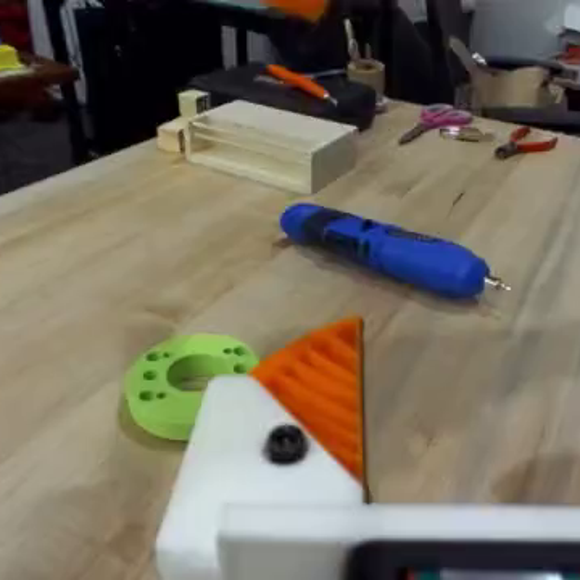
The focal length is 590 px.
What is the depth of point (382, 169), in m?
0.76
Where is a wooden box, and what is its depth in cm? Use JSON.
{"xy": [282, 147], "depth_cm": 68.5}
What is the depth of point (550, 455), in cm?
37.3
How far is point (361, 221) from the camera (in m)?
0.54
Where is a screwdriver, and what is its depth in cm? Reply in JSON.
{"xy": [418, 258], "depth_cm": 50.0}
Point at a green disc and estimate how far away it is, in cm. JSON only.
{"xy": [171, 372], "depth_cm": 39.1}
